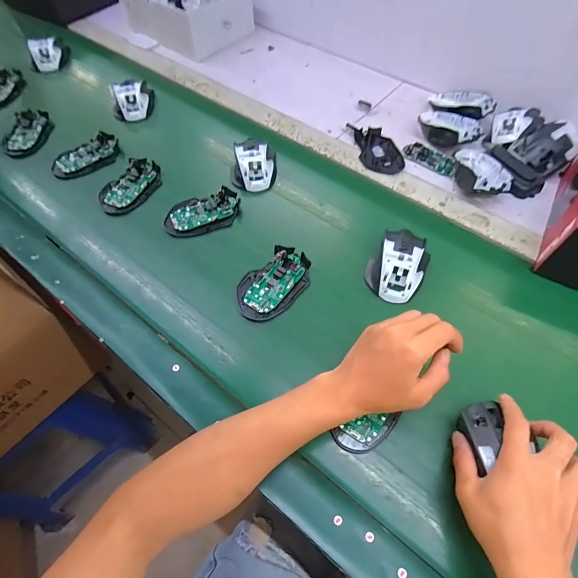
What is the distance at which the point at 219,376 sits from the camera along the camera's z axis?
1.349 ft

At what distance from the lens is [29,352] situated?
22.12 inches

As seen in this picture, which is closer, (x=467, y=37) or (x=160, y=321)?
(x=160, y=321)

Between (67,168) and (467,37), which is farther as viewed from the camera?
(467,37)

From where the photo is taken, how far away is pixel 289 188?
0.584 metres

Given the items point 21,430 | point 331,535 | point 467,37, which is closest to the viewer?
point 331,535

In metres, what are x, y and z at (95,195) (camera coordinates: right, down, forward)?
(-0.315, -0.150, 0.582)

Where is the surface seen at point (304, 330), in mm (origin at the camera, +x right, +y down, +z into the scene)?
(20, 54, 444)

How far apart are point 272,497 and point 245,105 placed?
67.6 cm

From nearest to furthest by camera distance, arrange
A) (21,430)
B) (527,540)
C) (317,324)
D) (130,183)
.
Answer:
(527,540), (317,324), (130,183), (21,430)

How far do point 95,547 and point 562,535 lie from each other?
367 millimetres

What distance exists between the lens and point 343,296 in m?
0.463

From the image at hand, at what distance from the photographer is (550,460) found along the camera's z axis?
0.294 metres

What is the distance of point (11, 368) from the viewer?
552 millimetres

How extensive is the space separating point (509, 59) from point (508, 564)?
0.857m

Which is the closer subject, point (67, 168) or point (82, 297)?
point (82, 297)

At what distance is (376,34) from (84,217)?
716mm

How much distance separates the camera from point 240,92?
2.409 ft

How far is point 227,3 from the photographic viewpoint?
79.5 centimetres

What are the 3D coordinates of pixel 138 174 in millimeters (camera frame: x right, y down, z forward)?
(-245, -184, 582)

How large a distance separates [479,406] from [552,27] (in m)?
0.767

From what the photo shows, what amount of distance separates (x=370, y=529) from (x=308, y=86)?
0.781 metres

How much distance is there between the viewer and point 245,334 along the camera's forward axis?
1.427ft
